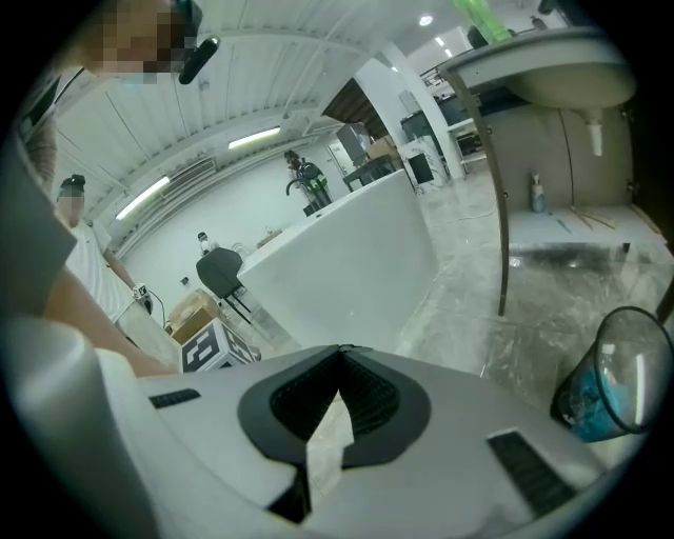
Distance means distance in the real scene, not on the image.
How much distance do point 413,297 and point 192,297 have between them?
7.804 feet

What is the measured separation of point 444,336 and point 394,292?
0.258m

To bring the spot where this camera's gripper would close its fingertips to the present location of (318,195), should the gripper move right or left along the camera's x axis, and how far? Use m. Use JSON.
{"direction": "left", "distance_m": 0.133}

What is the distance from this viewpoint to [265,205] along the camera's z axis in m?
3.669

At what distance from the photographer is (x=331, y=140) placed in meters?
4.450

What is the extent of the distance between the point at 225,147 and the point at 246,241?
7.200 ft

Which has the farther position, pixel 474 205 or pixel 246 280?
pixel 474 205

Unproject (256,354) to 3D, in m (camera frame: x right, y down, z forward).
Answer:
(-0.106, 0.115, 0.179)

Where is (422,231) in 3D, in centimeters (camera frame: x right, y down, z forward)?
(38.8, -16.2, 66.5)

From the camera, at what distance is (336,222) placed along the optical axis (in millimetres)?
420

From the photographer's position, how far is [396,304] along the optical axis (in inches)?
23.11

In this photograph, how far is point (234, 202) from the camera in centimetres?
327.5

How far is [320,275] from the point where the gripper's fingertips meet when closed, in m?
0.302

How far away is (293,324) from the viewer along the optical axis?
394 millimetres

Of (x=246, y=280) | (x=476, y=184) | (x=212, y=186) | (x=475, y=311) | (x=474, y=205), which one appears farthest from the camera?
(x=212, y=186)

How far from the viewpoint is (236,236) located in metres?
3.383

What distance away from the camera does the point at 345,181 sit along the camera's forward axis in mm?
3203

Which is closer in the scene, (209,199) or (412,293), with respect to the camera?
(412,293)

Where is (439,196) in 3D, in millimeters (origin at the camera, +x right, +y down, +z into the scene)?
(1293, -892, 1715)

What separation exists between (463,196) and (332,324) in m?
1.882

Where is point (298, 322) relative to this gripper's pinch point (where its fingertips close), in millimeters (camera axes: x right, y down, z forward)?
(-94, 93, 286)

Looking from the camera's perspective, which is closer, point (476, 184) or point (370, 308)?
point (370, 308)

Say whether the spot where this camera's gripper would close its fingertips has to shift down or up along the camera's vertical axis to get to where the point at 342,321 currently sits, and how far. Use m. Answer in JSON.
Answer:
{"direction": "down", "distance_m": 0.110}

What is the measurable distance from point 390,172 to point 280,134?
2937 mm

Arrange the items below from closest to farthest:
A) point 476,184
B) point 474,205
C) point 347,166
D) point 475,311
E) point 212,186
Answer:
1. point 475,311
2. point 474,205
3. point 476,184
4. point 212,186
5. point 347,166

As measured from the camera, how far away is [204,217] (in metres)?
2.960

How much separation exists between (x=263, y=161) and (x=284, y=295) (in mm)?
4593
